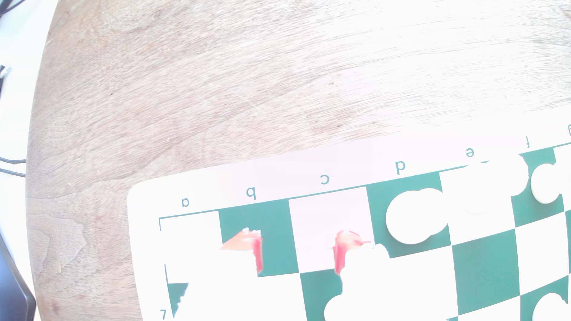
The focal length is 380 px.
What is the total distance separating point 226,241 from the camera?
7.32 inches

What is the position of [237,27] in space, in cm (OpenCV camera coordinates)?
(-2.9, -8.1, 21.2)

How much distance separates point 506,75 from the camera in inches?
6.70

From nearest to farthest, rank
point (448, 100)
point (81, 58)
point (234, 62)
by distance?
1. point (448, 100)
2. point (234, 62)
3. point (81, 58)

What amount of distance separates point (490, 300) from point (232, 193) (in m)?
0.147

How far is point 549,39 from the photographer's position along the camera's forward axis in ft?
0.547

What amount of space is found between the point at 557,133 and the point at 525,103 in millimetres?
28

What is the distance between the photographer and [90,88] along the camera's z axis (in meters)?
0.233

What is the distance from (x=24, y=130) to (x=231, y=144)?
223 millimetres

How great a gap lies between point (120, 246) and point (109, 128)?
3.02 inches

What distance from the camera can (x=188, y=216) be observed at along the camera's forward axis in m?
0.194

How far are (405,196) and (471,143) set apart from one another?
0.045 meters

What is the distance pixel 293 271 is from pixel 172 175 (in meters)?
0.084

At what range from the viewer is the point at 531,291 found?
0.144 meters

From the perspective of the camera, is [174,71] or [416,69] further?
[174,71]

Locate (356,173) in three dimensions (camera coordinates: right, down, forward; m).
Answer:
(0.034, 0.006, 0.178)

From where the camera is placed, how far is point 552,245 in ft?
0.478

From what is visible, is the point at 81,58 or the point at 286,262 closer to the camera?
the point at 286,262

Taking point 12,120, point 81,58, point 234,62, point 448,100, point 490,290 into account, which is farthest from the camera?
point 12,120

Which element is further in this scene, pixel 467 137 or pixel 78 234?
pixel 78 234

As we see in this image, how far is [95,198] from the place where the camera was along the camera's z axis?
0.212 metres

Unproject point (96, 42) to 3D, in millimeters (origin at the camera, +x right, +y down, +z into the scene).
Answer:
(-150, -94, 243)

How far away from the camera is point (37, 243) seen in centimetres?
22.1
